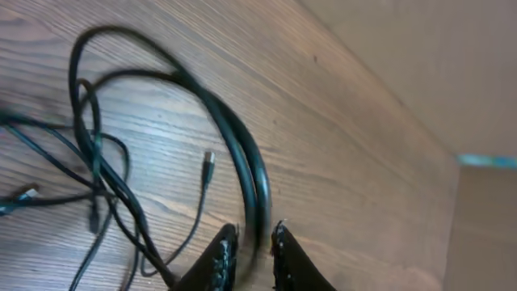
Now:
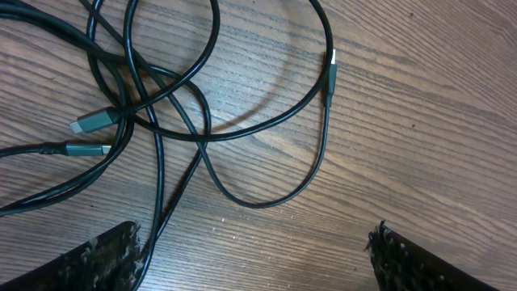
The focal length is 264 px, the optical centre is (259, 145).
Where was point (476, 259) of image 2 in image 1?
[329, 280]
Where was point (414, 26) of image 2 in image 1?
[276, 128]
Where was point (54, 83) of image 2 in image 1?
[15, 179]
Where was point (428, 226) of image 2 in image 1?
hidden
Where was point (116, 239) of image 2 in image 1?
on the gripper
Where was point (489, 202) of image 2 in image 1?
[335, 238]
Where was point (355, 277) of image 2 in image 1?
out of view
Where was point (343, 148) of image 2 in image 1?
[231, 210]
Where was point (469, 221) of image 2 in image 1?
[323, 253]
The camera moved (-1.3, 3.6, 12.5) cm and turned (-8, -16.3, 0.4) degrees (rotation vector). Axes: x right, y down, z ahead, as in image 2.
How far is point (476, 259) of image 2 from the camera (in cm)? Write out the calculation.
Match in image 1: (329, 280)
Lens distortion: small
Corrected for the turn = (329, 280) rotated by (8, 16.3, -0.4) degrees = (412, 249)
Disparity in x = 412 - 476 = -64 px
Pixels from centre = 412 - 259 = 153 px
Depth = (focal length * move right - pixels from centre * move ahead) / disparity = (264 * (-1.3) - 153 * 12.5) / (-64) = (-343.2 - 1912.5) / (-64) = -2255.7 / (-64) = 35.2 cm
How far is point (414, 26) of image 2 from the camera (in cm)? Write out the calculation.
Match in image 1: (276, 128)
Lens distortion: small
Corrected for the turn = (276, 128) rotated by (8, 16.3, -0.4) degrees = (356, 87)
Disparity in y = 87 - 26 = 61 px
Pixels from centre = 87 - 145 = -58 px
Depth = (focal length * move down - pixels from centre * move ahead) / disparity = (264 * 3.6 - (-58) * 12.5) / 61 = (950.4 - (-725)) / 61 = 1675.4 / 61 = 27.5 cm
